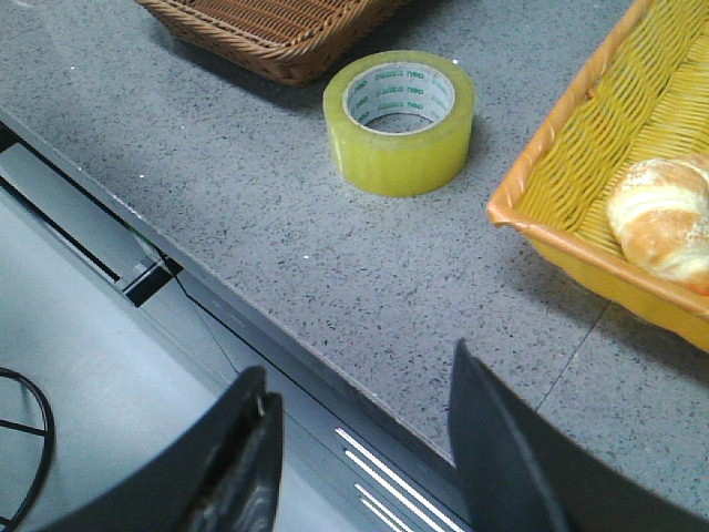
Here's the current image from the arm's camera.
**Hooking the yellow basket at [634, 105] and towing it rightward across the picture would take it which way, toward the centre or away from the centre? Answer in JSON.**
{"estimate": "away from the centre"}

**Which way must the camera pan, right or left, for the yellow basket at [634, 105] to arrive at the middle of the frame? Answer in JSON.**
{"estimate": "right"}

